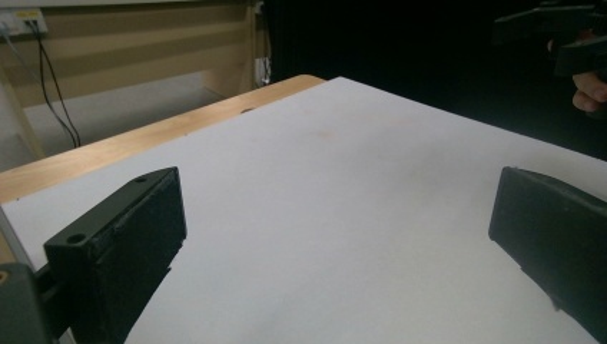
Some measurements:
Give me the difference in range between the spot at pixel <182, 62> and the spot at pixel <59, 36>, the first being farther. 17.0 inches
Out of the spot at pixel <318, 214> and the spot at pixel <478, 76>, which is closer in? The spot at pixel <318, 214>
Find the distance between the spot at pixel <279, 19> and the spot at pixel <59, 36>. 34.1 inches
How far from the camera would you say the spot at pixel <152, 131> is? 19.7 inches
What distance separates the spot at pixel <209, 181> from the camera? 14.8 inches
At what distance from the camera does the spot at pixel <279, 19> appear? 53.6 inches
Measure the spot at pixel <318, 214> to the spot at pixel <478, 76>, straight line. 24.2 inches
